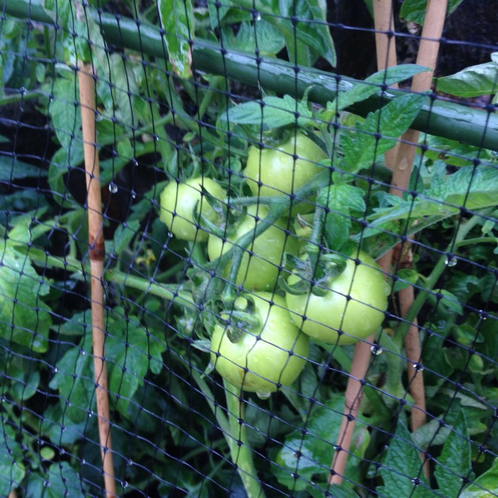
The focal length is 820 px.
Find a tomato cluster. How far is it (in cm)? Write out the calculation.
Position in the image: (260, 270)
Opposite edges: (248, 153), (304, 364)
Span in pixels = √((304 − 248)² + (364 − 153)²) = 218 px
Actual span ≈ 14.5 cm
Depth = focal length × actual span / span in pixels = 820 × 14.5 / 218 = 54.5 cm
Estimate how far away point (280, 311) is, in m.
0.545
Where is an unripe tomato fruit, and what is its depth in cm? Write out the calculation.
Position in the image: (340, 307)
Opposite edges: (297, 325), (386, 283)
Span in pixels = √((386 − 297)² + (325 − 283)²) = 98 px
Actual span ≈ 6.2 cm
Depth = focal length × actual span / span in pixels = 820 × 6.2 / 98 = 51.9 cm
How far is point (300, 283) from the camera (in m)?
0.519
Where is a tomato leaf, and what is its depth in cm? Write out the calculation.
Position in the image: (374, 85)
Opposite edges: (327, 107), (427, 68)
Span in pixels = √((427 − 327)² + (107 − 68)²) = 107 px
Actual span ≈ 6.5 cm
Depth = focal length × actual span / span in pixels = 820 × 6.5 / 107 = 49.8 cm
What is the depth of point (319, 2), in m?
0.582
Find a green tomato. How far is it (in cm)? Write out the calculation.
Position in the image: (262, 349)
Opposite edges: (230, 382), (290, 319)
Span in pixels = √((290 − 230)² + (382 − 319)²) = 87 px
Actual span ≈ 5.8 cm
Depth = focal length × actual span / span in pixels = 820 × 5.8 / 87 = 54.7 cm
